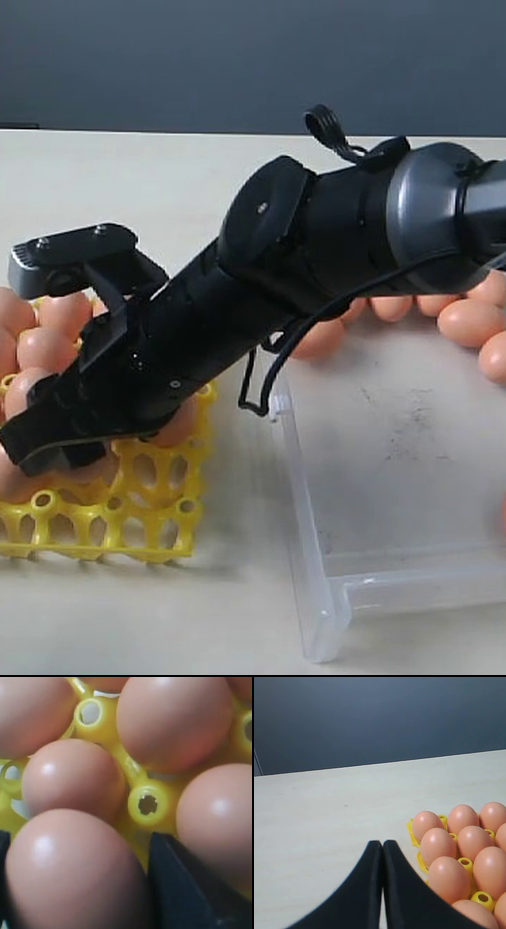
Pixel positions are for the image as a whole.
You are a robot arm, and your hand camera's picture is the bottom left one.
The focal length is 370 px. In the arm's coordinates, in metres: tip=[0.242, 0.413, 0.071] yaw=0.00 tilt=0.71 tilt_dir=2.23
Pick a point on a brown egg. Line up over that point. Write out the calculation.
Brown egg: at (77, 887)
Where the gripper would land: (82, 857)
Error right in the image ≈ 0.012 m
Error up in the image ≈ -0.005 m
Image right, in the arm's axes = (cos(yaw), sin(yaw)) = (cos(0.00), sin(0.00)) = (1.000, 0.000)
Image up, in the arm's axes = (-sin(yaw), cos(yaw)) = (0.000, 1.000)
Move = error right × image right + error up × image up = 0.012 × (1.000, 0.000) + (-0.005) × (0.000, 1.000) = (0.012, -0.005) m
Goal = tip + move = (0.242, 0.413) + (0.012, -0.005) = (0.254, 0.408) m
Distance to move = √(0.012² + (-0.005)²) = 0.013 m
Lined up before the move (within 0.02 m)? 0.013 < 0.02, so yes
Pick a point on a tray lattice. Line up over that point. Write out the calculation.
Tray lattice: at (149, 804)
Where the gripper would land: (82, 857)
Error right in the image ≈ 0.012 m
Error up in the image ≈ 0.019 m
Image right, in the arm's axes = (cos(yaw), sin(yaw)) = (cos(0.00), sin(0.00)) = (1.000, 0.000)
Image up, in the arm's axes = (-sin(yaw), cos(yaw)) = (0.000, 1.000)
Move = error right × image right + error up × image up = 0.012 × (1.000, 0.000) + 0.019 × (0.000, 1.000) = (0.012, 0.019) m
Goal = tip + move = (0.242, 0.413) + (0.012, 0.019) = (0.254, 0.432) m
Distance to move = √(0.012² + 0.019²) = 0.022 m
Lined up before the move (within 0.02 m)? 0.022 ≥ 0.02, so no
